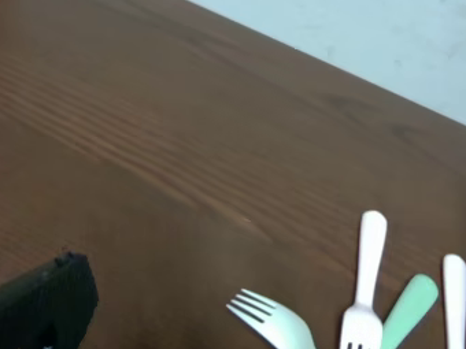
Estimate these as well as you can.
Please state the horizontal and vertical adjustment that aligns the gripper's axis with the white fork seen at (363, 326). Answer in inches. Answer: Move the gripper 1.8 inches to the right and 7.3 inches down.
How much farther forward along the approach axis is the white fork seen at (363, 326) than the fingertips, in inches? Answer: 5.4 inches more.
